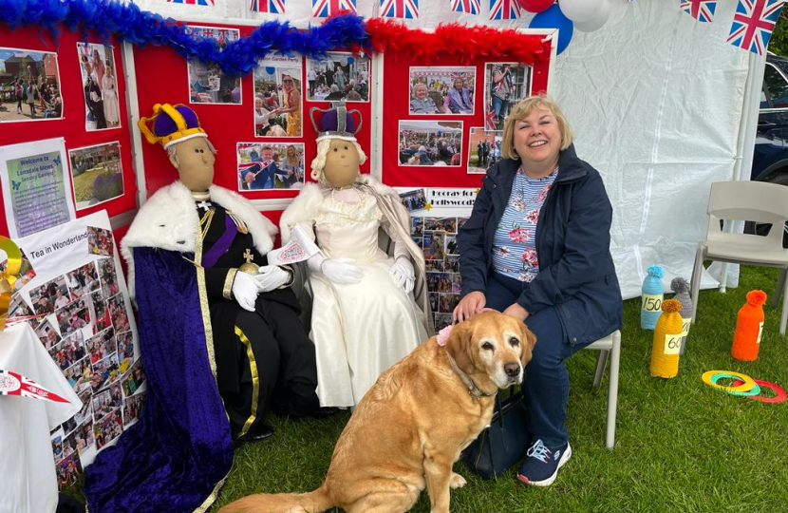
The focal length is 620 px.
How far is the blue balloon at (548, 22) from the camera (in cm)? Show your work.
Edges: (535, 13), (568, 45)
True size ≈ 28.5 cm
Apparent size = √((568 - 535)² + (45 - 13)²) = 46 px
Distance from the camera = focal length × true size / apparent size = 620 × 28.5 / 46 = 384.1 cm
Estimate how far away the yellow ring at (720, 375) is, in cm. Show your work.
Edges: (701, 375), (754, 387)
True size ≈ 34.4 cm
Apparent size = √((754 - 701)² + (387 - 375)²) = 54 px
Distance from the camera = focal length × true size / apparent size = 620 × 34.4 / 54 = 395.0 cm
